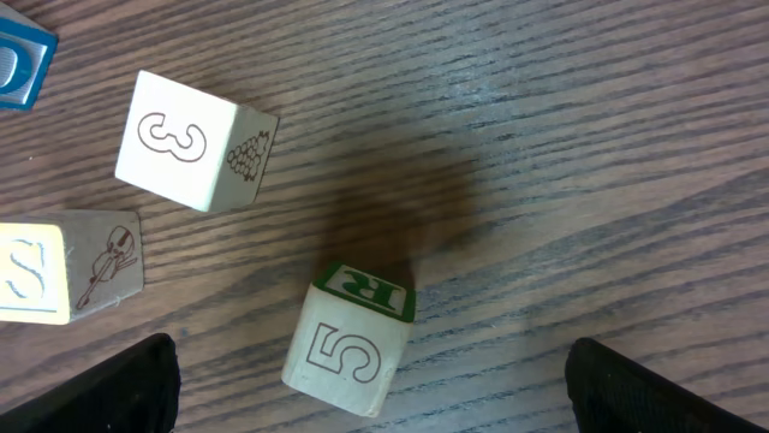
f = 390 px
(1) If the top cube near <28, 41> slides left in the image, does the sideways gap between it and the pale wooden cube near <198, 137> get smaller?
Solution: no
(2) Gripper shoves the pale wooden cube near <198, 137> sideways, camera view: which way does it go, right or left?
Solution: left
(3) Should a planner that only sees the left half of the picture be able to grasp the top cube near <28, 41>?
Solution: yes
